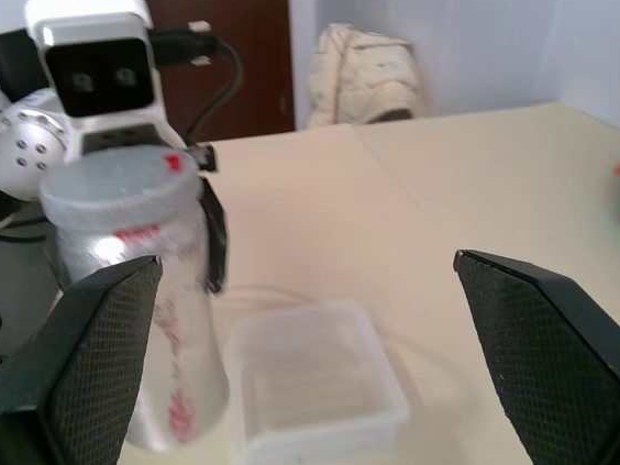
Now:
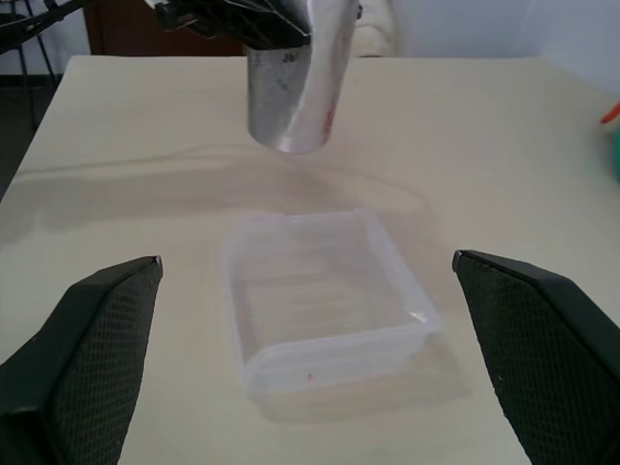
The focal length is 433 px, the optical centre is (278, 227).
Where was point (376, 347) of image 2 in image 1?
[359, 432]
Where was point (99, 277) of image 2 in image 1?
on the gripper
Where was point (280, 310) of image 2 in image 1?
[281, 394]
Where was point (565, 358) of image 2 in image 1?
on the gripper
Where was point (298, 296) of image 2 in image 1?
[297, 379]
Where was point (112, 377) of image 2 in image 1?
on the gripper
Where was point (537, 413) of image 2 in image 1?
on the gripper
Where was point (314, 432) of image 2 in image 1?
out of view
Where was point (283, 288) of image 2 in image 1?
[284, 372]
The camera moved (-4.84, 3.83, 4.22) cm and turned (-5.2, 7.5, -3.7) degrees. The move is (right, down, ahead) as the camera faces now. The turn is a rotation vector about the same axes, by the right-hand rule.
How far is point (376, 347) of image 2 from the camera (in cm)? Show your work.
Match in image 1: (359, 432)
Lens distortion: small
With the camera's turn undone = (359, 432) rotated by (5.2, -7.5, 3.7) degrees = (288, 386)
Parallax in x = 288 - 376 = -88 px
Pixels from centre = 288 - 278 = 10 px
Depth = (focal length · move right - pixels from centre · move ahead) / parallax = (433 · (-4.84) - 10 · 4.22) / (-88) = (-2095.72 - 42.2) / (-88) = -2137.92 / (-88) = 24.3 cm
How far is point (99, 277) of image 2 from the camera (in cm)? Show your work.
Match in image 1: it moves with the camera, so can't triangulate
Depth ≈ 8.0 cm
